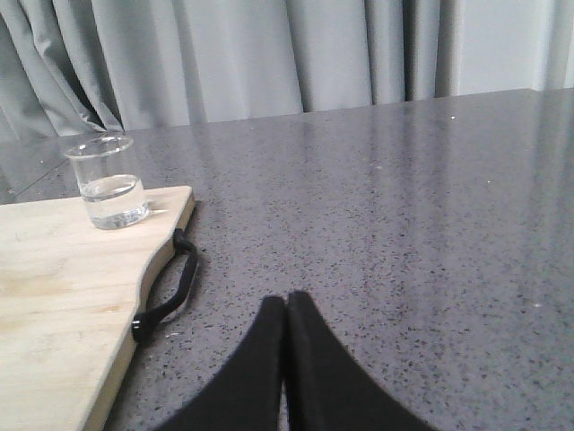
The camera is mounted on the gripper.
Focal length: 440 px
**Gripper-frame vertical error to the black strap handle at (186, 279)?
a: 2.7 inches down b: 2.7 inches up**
a

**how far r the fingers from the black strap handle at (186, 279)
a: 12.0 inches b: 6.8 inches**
b

